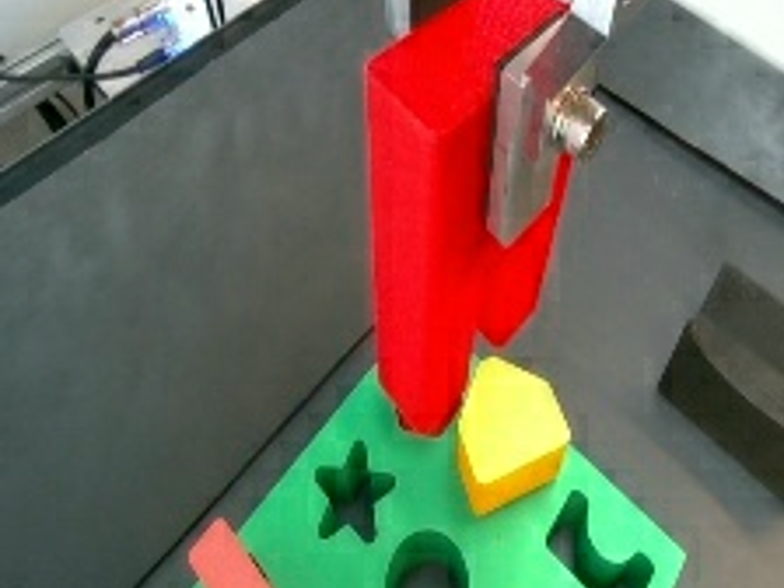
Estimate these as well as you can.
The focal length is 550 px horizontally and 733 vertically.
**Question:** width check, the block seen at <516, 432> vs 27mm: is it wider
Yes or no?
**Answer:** Yes.

